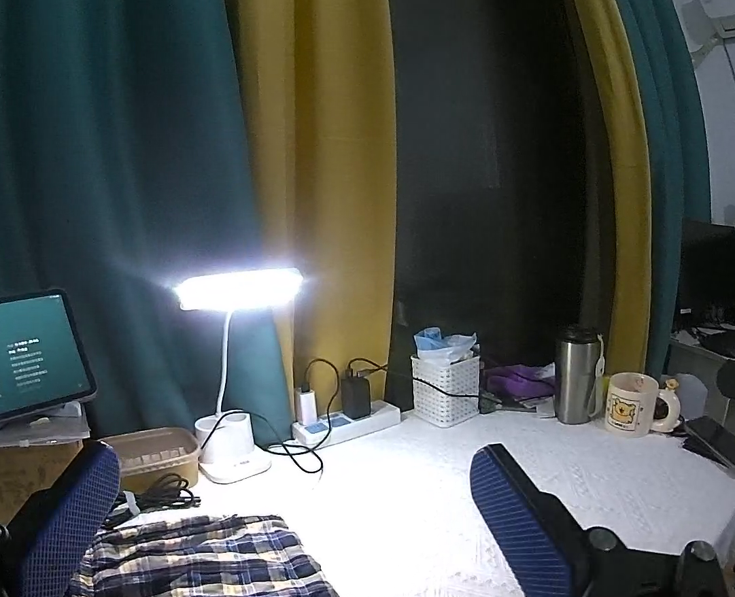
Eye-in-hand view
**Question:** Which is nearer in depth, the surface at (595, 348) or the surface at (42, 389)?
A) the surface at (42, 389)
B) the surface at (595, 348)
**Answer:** A

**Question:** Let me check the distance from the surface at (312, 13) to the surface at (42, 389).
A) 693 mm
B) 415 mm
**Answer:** A

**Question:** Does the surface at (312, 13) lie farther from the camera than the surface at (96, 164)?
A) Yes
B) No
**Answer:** A

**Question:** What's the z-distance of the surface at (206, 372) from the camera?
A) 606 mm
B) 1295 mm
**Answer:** A

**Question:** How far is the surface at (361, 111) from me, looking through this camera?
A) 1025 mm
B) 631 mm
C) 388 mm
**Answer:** B

